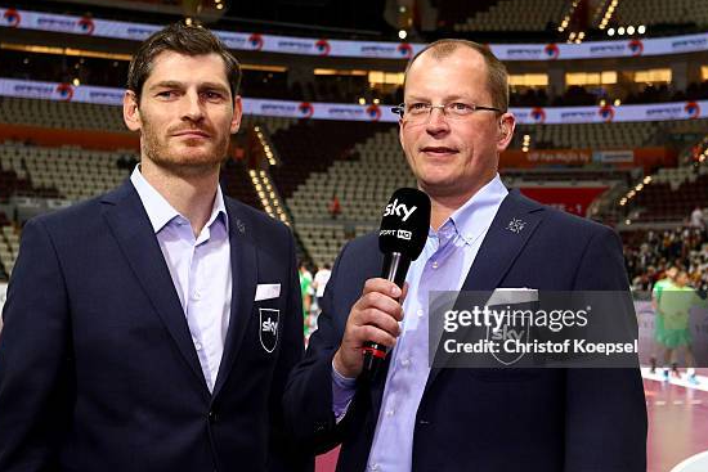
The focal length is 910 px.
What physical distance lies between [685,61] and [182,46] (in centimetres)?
4022

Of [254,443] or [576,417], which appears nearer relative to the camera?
[576,417]

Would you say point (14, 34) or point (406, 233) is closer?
point (406, 233)

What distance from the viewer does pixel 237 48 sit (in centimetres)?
3782

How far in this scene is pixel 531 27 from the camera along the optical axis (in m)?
42.0

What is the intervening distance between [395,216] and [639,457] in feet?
2.90

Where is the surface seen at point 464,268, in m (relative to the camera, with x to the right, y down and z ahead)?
(0.31, 0.09, 2.55)

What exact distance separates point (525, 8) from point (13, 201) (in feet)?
82.4

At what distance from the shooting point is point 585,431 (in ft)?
7.47

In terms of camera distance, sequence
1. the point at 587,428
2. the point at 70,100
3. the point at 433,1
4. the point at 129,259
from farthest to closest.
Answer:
the point at 433,1, the point at 70,100, the point at 129,259, the point at 587,428

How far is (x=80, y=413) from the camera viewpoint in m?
2.64

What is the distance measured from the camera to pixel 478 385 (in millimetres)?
2367

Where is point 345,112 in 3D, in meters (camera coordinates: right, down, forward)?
(-0.35, -5.17, 38.00)

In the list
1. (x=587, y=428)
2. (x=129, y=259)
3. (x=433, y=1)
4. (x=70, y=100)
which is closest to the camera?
(x=587, y=428)

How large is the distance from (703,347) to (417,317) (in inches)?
507

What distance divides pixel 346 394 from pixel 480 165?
0.75m

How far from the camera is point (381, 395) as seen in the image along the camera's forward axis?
251 centimetres

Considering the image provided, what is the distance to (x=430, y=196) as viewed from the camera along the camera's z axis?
2.65 m

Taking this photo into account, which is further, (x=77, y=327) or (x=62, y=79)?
(x=62, y=79)

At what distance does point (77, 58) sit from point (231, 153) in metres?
8.25

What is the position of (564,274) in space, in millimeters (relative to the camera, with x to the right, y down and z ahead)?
(559, 102, 2403)

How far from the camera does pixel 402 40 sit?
127ft

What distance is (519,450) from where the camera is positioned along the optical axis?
2335 mm
